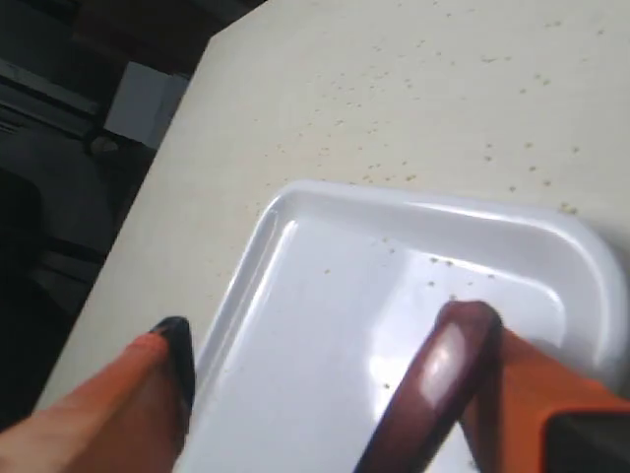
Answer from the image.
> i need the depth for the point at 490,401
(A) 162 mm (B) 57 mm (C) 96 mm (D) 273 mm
C
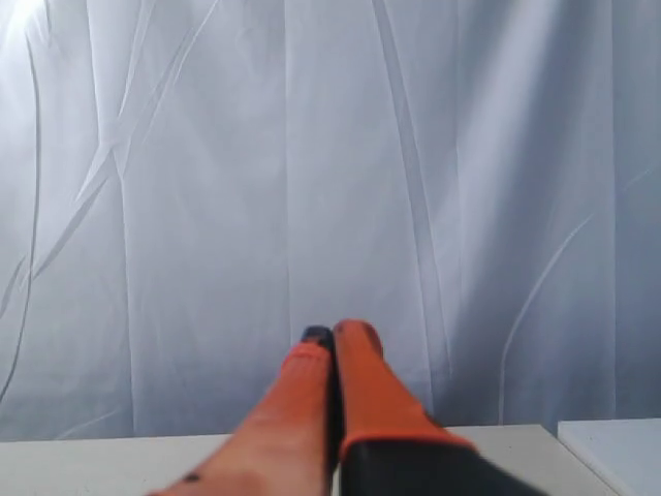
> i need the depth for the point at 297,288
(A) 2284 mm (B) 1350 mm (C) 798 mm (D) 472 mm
C
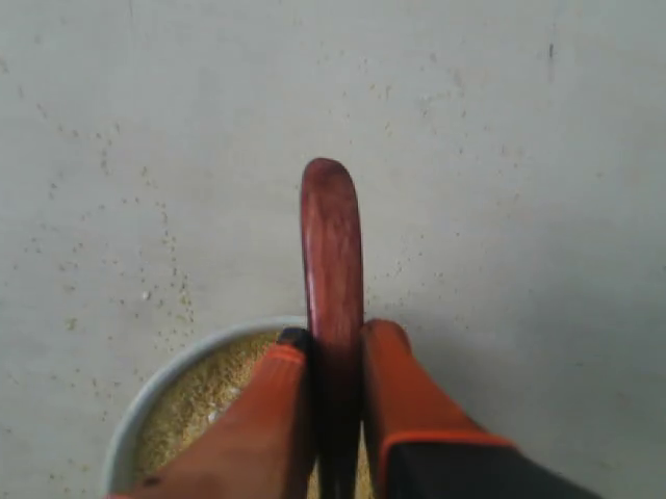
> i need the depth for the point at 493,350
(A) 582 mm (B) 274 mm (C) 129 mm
B
